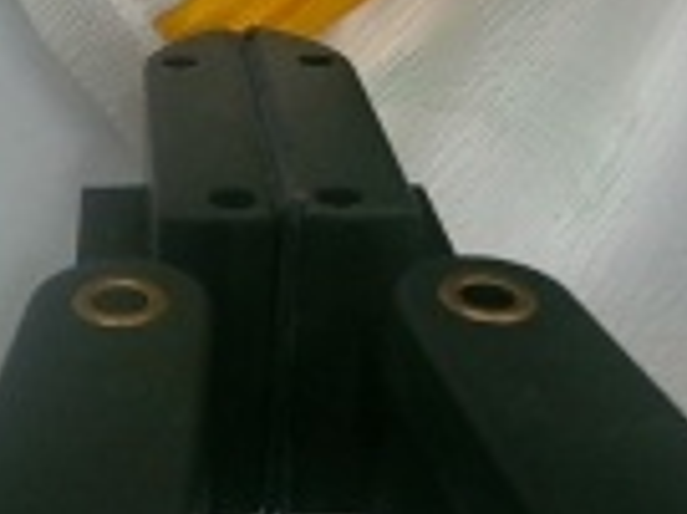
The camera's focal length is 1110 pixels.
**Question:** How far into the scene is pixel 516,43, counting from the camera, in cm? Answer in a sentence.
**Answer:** The z-distance from the camera to pixel 516,43 is 13 centimetres.

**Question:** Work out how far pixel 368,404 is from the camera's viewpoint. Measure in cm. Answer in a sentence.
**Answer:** From where the picture was taken, pixel 368,404 is about 8 centimetres away.

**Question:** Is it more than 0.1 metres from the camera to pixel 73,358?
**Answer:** no

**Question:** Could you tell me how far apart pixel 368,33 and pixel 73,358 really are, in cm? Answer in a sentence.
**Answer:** The 3D distance between pixel 368,33 and pixel 73,358 comes to 7 centimetres.

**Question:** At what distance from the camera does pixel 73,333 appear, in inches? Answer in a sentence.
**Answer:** Relative to the camera, pixel 73,333 sits at a depth of 3 inches.

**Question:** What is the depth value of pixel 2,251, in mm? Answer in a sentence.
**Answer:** Measured from the camera, pixel 2,251 is 107 millimetres away.

